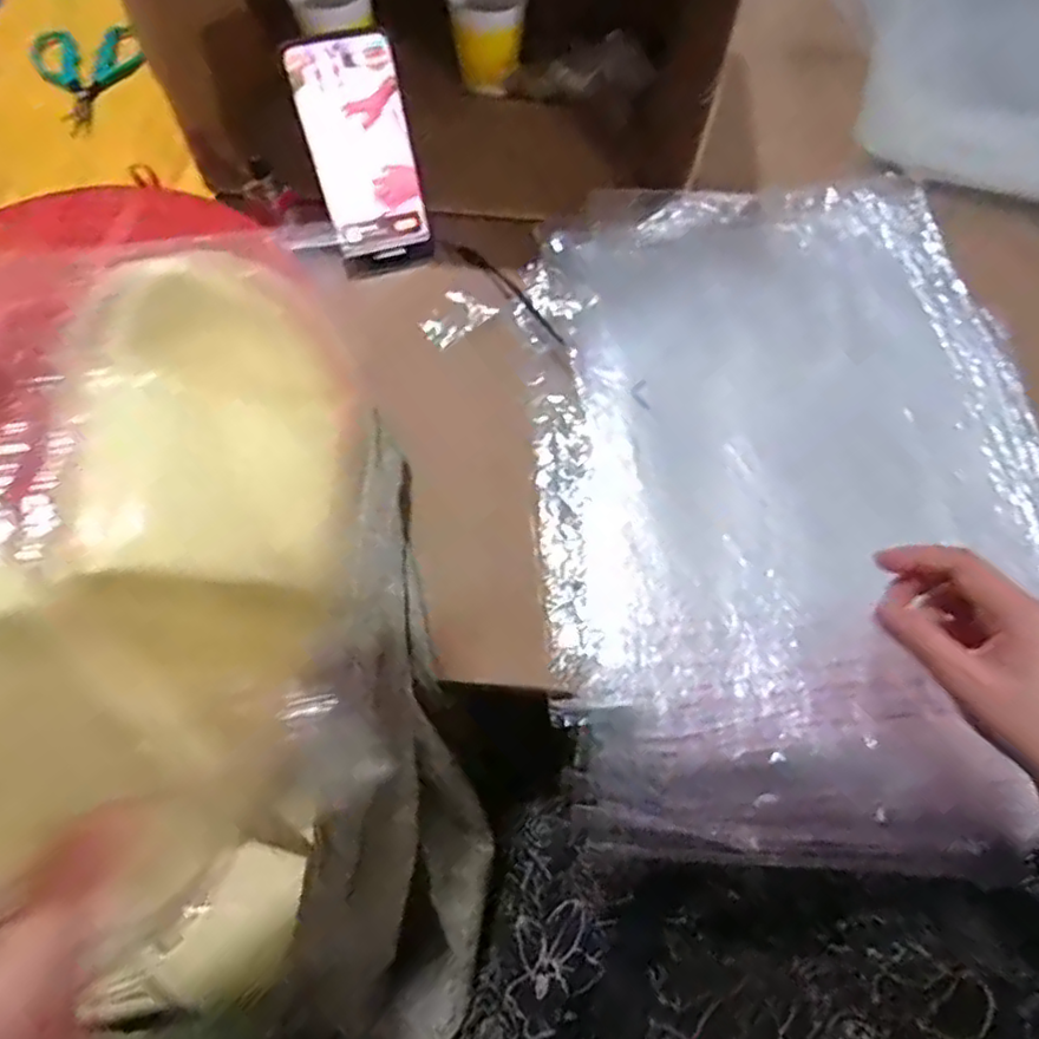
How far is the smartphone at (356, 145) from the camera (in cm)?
54.1
